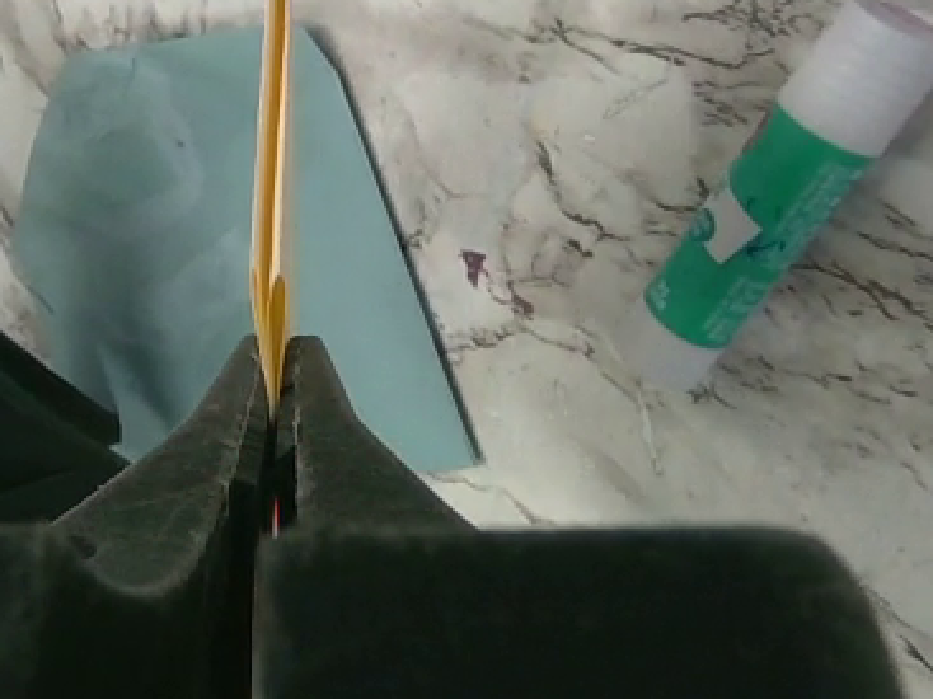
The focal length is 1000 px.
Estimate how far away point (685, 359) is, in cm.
19.6
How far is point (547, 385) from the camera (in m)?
0.242
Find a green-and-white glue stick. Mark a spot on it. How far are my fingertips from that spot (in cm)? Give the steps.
Where the fingertips would meet: at (288, 359), depth ≈ 14.9 cm
Green-and-white glue stick: at (875, 62), depth ≈ 16.1 cm
Ahead = object depth - fingertip depth = 16.1 - 14.9 = 1.2 cm
Right of the fingertips ≈ 9.5 cm
Down from the fingertips ≈ -4.7 cm
Distance = √(ahead² + right² + down²) = √(1.2² + 9.5² + (-4.7)²) = 10.7 cm
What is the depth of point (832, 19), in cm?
16.8
